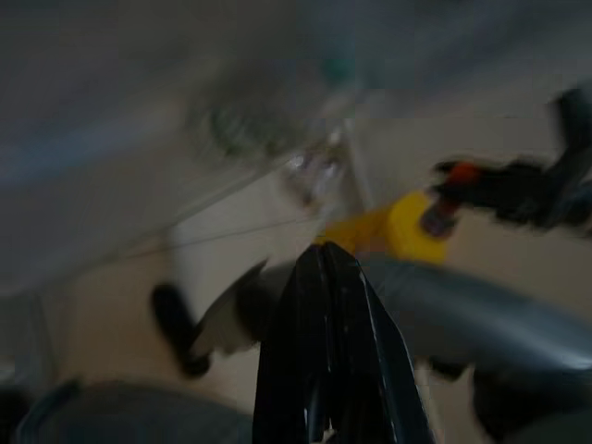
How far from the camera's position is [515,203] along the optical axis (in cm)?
33.0

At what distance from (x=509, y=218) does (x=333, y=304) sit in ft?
1.050

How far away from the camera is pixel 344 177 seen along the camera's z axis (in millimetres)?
924

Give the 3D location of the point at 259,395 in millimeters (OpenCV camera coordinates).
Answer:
(-7, 31, 67)

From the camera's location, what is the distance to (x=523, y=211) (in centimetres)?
32.7

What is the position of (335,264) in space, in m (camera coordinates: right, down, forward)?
(0.009, 0.010, 0.090)

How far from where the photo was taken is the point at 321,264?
3.67 inches

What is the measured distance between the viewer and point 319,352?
0.069m

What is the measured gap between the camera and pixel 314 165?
946 millimetres

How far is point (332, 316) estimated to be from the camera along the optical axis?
0.077 meters

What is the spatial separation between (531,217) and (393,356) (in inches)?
12.57

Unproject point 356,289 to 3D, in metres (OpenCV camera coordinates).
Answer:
(0.013, 0.015, 0.082)

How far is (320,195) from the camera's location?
94.3 centimetres

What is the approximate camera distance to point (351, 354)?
0.222ft
